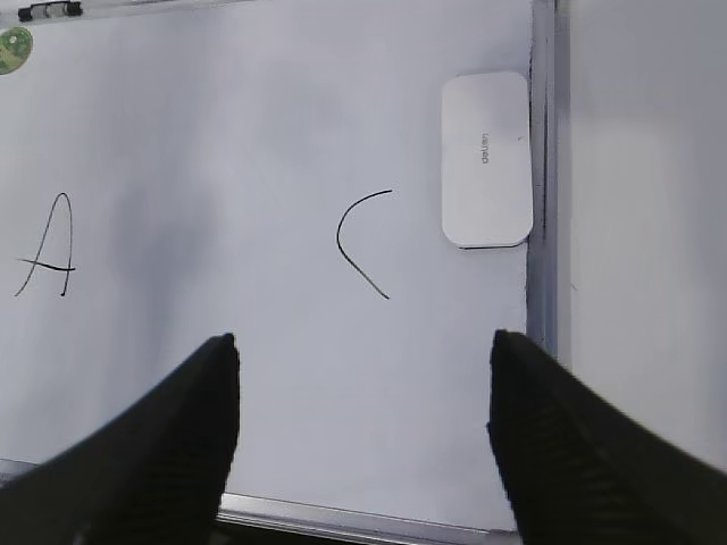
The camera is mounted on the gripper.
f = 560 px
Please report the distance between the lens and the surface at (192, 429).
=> 0.09 meters
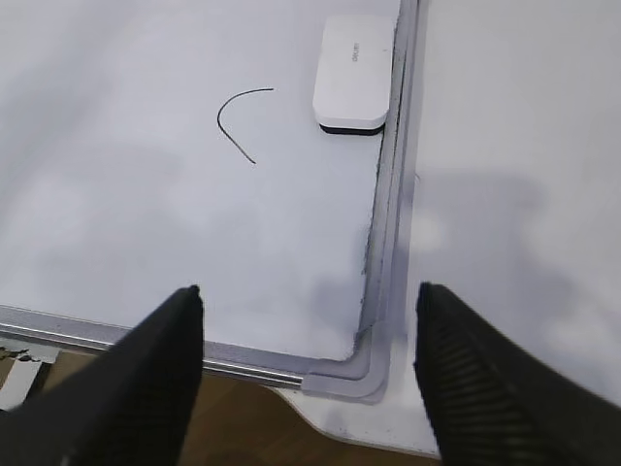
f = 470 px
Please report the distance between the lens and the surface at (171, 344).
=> 0.09 meters
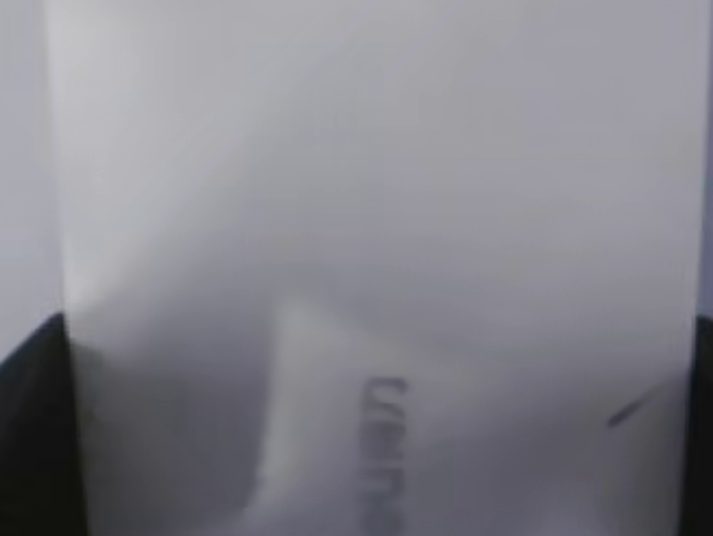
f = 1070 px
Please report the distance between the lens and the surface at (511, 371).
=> 0.10 meters
